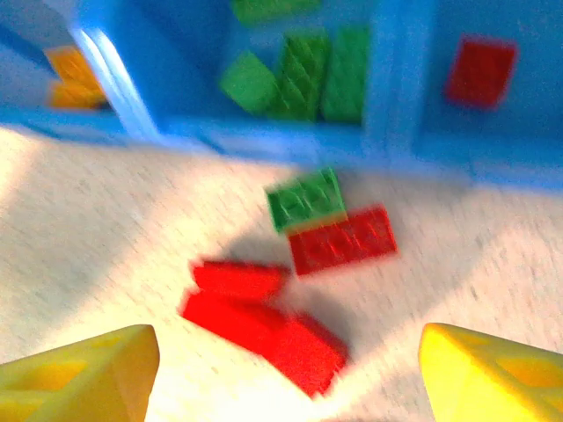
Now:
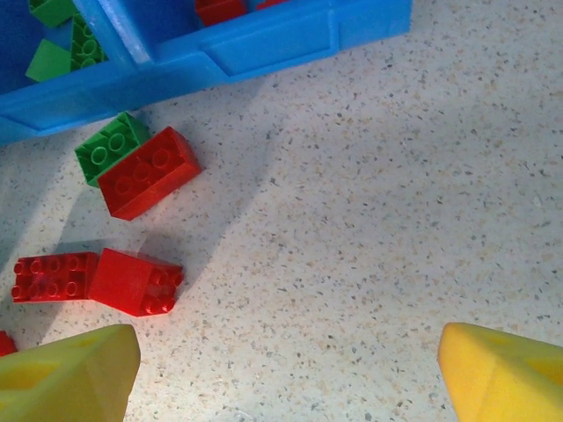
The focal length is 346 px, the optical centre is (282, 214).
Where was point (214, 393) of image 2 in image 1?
out of view
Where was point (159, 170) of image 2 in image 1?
[359, 247]
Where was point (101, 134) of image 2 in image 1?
[299, 182]
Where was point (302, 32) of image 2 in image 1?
out of view
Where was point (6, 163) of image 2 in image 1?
[164, 158]
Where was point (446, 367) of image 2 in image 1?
on the gripper
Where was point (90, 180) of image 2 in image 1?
[277, 227]
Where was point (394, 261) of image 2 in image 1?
out of view
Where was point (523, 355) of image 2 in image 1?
on the gripper
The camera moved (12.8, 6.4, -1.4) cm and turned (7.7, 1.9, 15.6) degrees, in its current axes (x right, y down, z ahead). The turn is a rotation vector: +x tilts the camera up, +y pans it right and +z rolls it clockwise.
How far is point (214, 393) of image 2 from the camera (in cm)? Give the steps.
In image 1: out of view, so can't triangulate
Estimated depth ≈ 20.5 cm
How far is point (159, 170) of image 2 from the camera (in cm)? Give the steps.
In image 1: (359, 247)
Lens distortion: small
With the camera's turn undone = (359, 247) rotated by (-7.7, -1.9, -15.6) degrees = (361, 273)
Shift in x = 361 − 159 = 202 px
Pixels from centre = 361 − 282 = 79 px
Depth = (focal length × move right − pixels from centre × move ahead) / shift = (346 × 12.8 − 79 × (-1.4)) / 202 = (4428.8 − (-110.6)) / 202 = 4539.4 / 202 = 22.5 cm
